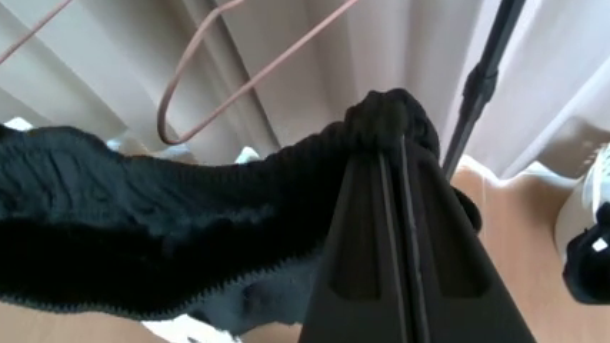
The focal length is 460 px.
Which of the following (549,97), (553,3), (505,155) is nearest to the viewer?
(553,3)

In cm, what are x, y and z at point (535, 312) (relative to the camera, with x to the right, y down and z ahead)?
(59.7, 36.6, 114.7)

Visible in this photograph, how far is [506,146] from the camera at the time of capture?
1109mm

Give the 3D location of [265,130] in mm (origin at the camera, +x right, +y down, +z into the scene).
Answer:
(-90, -95, 1095)

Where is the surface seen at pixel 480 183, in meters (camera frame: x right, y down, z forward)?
(0.506, 0.035, 1.296)

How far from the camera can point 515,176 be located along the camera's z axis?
4.052 ft

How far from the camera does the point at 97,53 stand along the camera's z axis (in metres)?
0.99

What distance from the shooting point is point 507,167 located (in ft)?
3.89

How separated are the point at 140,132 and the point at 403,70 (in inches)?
29.77

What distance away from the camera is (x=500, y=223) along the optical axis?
124.6cm

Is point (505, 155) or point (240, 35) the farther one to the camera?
point (505, 155)

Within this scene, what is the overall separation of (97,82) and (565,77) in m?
0.96

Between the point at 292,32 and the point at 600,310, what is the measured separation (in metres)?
1.04

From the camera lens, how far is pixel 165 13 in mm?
867

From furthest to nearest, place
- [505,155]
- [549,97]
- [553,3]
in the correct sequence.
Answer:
[505,155] → [549,97] → [553,3]

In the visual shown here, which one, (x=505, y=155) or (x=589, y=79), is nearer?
(x=589, y=79)

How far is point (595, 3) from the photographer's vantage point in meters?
0.63

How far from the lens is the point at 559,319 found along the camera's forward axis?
1.13 metres

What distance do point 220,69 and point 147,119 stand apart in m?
0.46

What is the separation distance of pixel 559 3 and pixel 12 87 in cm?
117.4

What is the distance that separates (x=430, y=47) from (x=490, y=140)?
1.460ft

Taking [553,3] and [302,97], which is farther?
[302,97]

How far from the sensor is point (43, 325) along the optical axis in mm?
1313
